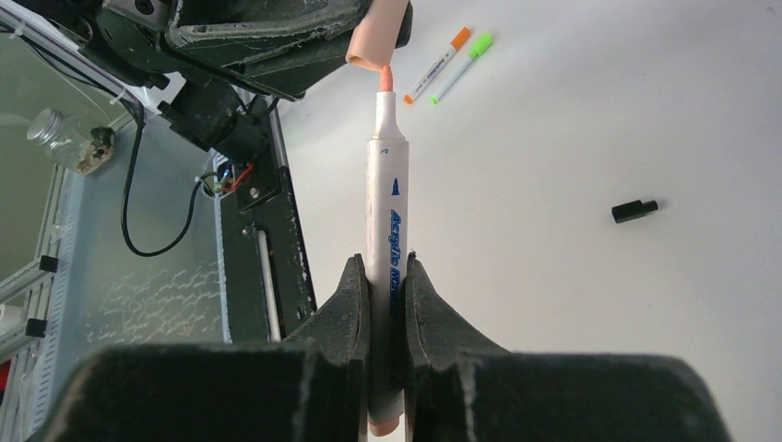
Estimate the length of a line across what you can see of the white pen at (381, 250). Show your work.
True size ≈ 1.1 cm
Edge pixels: (366, 250), (406, 251)
Size in pixels = √((406 - 366)² + (251 - 250)²) = 40 px
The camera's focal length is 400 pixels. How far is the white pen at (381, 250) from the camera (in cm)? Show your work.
Depth = focal length · true size / size in pixels = 400 · 1.1 / 40 = 11.0 cm
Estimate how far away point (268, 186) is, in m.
0.543
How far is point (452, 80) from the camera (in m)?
0.484
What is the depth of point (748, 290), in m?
0.290
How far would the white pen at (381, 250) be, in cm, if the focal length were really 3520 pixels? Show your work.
Depth = focal length · true size / size in pixels = 3520 · 1.1 / 40 = 96.8 cm
